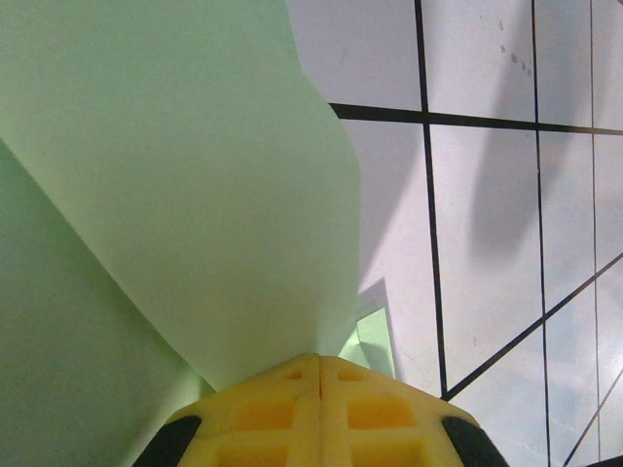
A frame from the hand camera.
The range from the camera to pixel (x=339, y=182) is 9.8 cm.
Pixel (x=50, y=412) lies at roughly 6.2 cm from the camera.
Of pixel (x=325, y=22) and pixel (x=37, y=185), the camera is closer to pixel (x=37, y=185).
When pixel (x=388, y=117) and pixel (x=243, y=85) are compared by distance to the camera, the closer is pixel (x=243, y=85).
